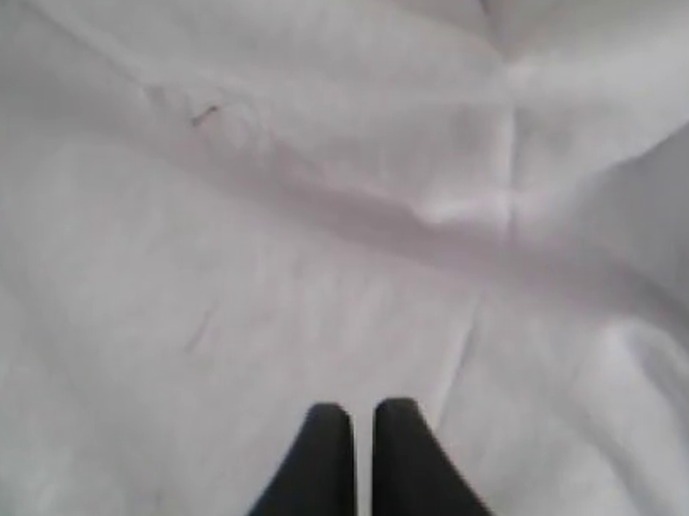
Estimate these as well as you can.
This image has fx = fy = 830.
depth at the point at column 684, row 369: 6.9 in
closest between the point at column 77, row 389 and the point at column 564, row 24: The point at column 564, row 24
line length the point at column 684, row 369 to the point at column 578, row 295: 1.0 in
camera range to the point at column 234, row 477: 8.2 in
